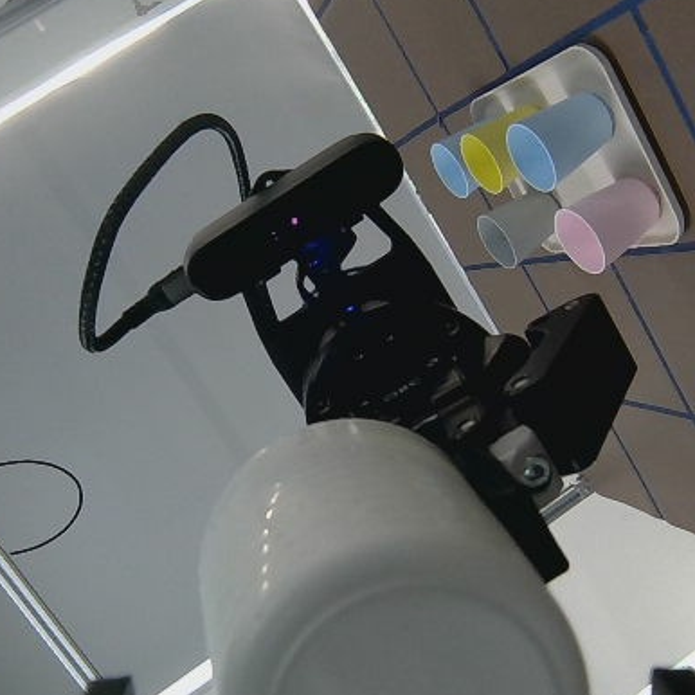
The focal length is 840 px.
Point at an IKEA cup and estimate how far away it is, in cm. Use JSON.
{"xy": [557, 139], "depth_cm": 81.3}
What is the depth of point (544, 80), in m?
0.893
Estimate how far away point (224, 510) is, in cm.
22.6
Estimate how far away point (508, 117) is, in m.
0.944
